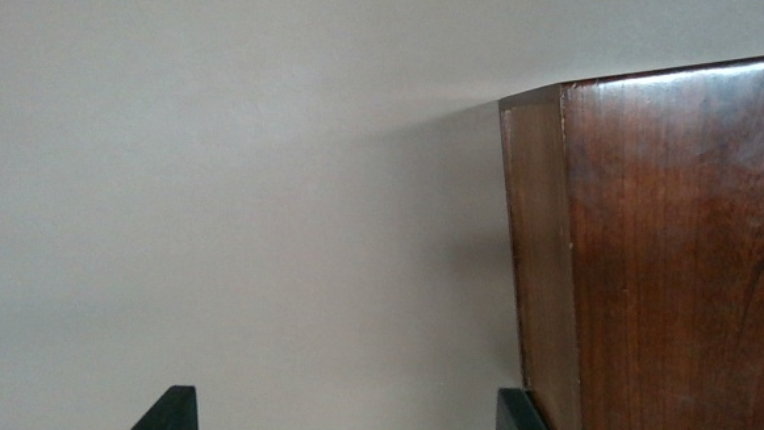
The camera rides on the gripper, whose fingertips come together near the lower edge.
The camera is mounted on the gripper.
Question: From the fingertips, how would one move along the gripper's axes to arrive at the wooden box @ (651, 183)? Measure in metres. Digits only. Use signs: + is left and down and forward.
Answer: -0.200, -0.073, 0.197

